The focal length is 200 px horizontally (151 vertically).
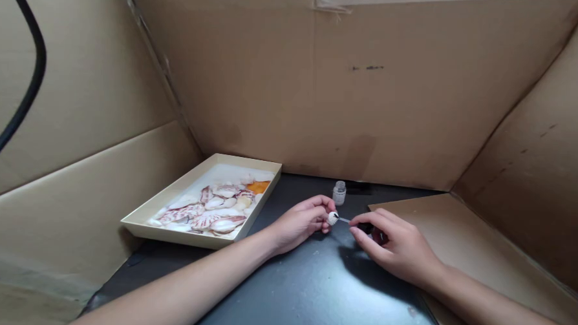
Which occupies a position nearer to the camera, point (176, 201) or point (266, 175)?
point (176, 201)

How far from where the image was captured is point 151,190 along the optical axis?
0.36m

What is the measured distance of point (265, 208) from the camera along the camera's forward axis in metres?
0.41

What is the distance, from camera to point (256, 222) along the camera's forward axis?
1.238 ft

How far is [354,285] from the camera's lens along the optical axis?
24.9 centimetres

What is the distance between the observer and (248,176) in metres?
0.48

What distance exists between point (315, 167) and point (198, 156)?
0.26 metres

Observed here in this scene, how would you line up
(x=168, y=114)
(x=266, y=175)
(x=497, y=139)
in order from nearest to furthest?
(x=497, y=139), (x=168, y=114), (x=266, y=175)

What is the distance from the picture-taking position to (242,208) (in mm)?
386

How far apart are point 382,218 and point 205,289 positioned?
8.81 inches

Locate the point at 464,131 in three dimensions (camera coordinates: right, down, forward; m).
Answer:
(0.289, -0.066, 0.300)

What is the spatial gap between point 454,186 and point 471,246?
0.16 meters

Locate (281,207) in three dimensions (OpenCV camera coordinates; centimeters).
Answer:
(-1.3, 11.9, 40.5)

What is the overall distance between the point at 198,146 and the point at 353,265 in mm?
448

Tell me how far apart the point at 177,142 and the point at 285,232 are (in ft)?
1.04

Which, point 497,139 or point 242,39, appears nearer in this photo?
point 497,139

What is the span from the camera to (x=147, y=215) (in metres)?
0.36

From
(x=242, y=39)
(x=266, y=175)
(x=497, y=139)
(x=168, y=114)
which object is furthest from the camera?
(x=266, y=175)

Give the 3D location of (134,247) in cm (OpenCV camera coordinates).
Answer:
(-22.8, 17.0, 33.7)

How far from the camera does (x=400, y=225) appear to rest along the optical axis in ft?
0.76

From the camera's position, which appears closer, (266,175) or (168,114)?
(168,114)

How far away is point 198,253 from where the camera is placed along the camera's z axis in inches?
13.39

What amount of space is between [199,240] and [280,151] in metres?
0.25
